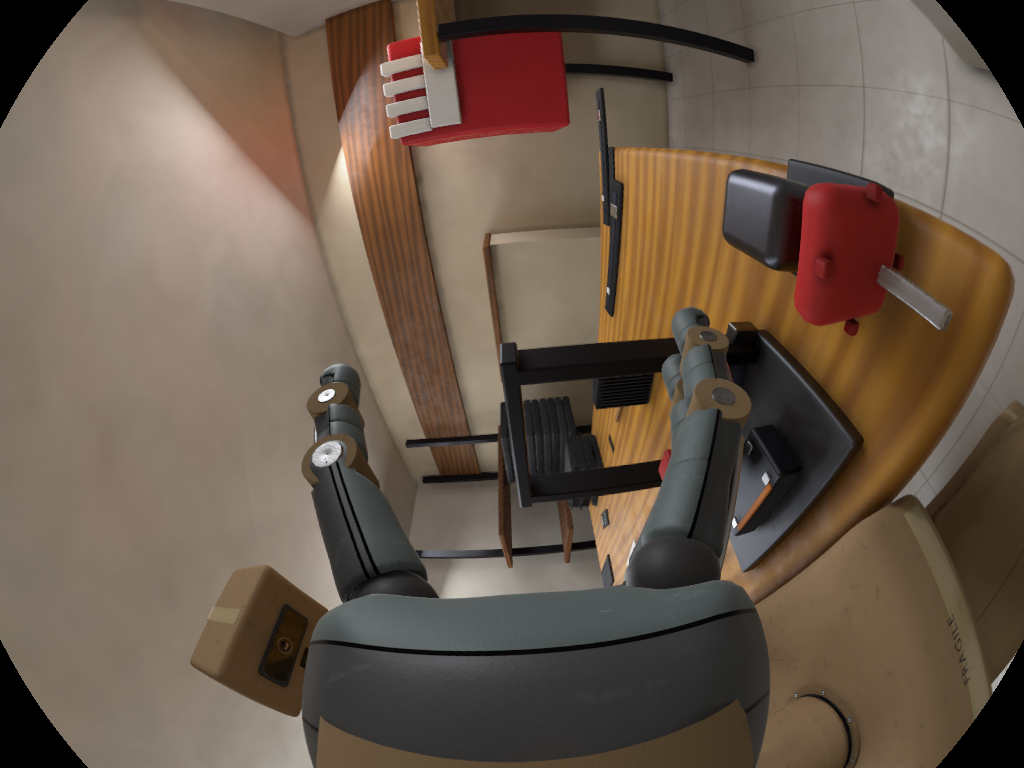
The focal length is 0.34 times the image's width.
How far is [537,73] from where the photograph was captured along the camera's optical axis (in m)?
0.973

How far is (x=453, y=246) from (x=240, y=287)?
1281 mm

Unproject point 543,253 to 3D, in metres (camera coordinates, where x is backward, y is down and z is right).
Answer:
(-1.815, -0.724, 0.175)

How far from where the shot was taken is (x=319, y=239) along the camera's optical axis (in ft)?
6.291

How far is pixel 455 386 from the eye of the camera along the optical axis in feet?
8.619

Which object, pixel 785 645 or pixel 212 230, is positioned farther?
pixel 212 230

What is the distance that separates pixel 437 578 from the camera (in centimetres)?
251.5

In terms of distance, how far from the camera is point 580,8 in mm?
1078

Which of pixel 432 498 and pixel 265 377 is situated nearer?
pixel 265 377

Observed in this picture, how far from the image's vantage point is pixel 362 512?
6.4cm

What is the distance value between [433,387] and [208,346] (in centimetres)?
173.4

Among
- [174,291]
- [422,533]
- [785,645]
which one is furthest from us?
[422,533]

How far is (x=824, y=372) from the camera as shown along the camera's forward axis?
0.239 metres

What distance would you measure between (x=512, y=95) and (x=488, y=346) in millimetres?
1712

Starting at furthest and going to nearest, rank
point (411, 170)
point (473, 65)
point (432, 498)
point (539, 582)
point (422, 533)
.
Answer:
1. point (432, 498)
2. point (422, 533)
3. point (539, 582)
4. point (411, 170)
5. point (473, 65)

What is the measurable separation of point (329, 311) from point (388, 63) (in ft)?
5.296

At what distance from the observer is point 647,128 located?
155.4 cm

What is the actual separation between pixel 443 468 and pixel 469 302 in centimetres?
172.3

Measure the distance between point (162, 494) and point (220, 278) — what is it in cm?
92.4

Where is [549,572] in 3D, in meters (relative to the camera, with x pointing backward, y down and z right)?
(-2.495, 1.525, 0.303)

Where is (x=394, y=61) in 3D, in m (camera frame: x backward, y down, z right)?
(-0.887, -1.284, -0.468)

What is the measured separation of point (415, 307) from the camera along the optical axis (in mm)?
2206

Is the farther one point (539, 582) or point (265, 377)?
point (539, 582)
